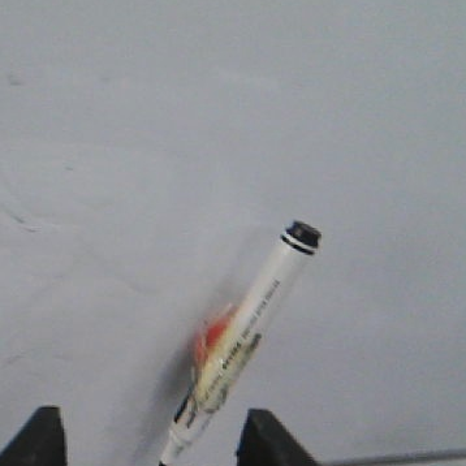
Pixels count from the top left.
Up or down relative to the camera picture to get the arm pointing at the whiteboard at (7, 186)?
up
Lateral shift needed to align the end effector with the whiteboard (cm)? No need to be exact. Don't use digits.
left by five centimetres
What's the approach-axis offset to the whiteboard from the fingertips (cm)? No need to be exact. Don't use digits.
thirteen centimetres
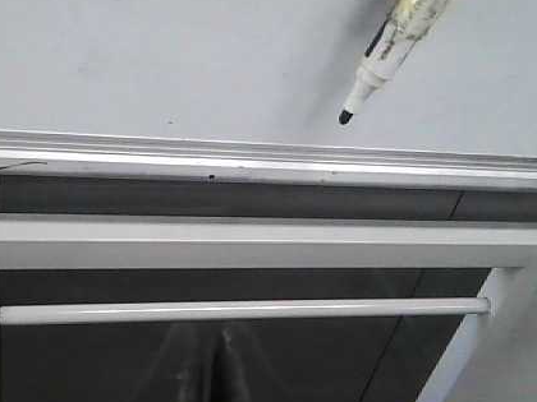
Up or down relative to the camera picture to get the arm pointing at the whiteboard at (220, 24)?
up
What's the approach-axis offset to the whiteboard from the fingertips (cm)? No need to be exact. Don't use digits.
sixteen centimetres
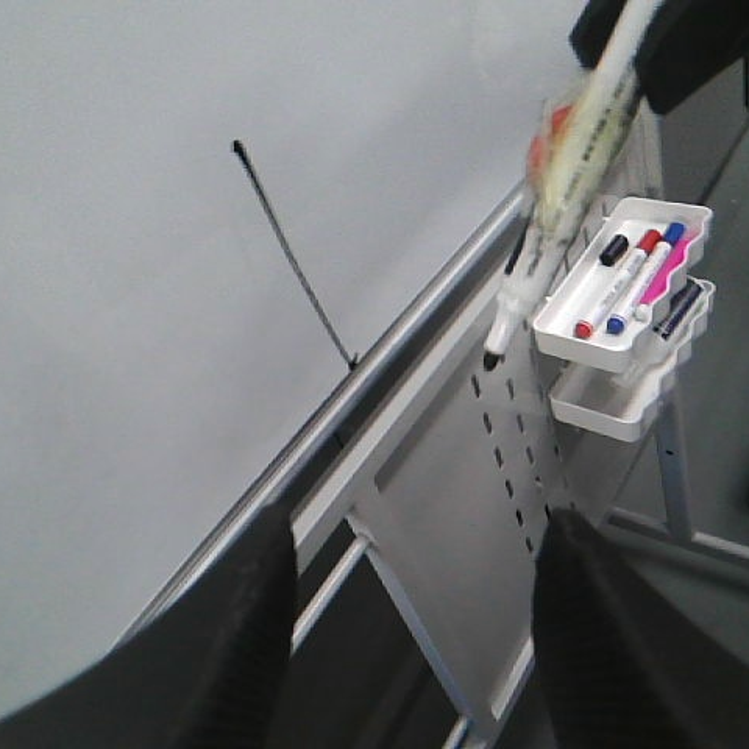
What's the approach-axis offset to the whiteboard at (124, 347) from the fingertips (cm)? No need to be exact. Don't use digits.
twenty-one centimetres
